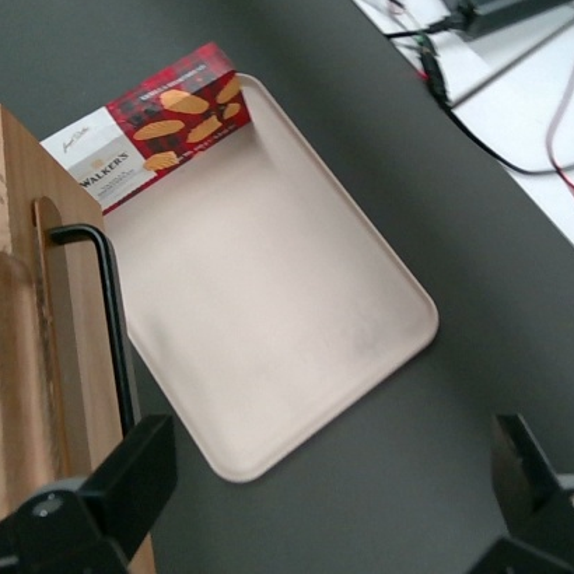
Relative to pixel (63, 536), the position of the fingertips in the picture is higher.
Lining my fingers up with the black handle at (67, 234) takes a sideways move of 5.7 inches to the left.
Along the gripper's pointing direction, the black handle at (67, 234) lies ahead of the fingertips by 5.2 inches.
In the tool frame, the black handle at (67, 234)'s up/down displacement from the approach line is 1.5 inches up.
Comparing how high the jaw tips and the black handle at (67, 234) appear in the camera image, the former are lower.
